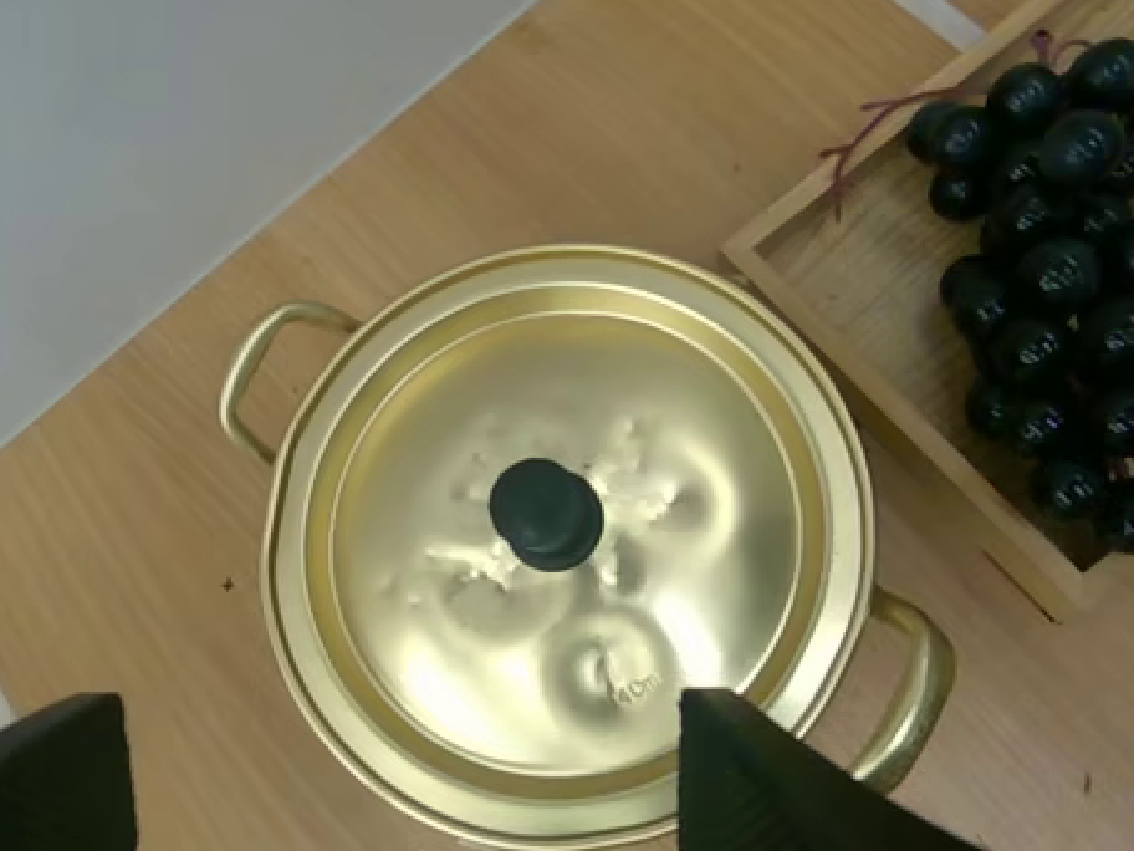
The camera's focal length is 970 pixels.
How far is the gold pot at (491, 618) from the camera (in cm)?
26.7
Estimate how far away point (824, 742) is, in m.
0.306
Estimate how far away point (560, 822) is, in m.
0.250
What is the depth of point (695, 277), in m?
0.276
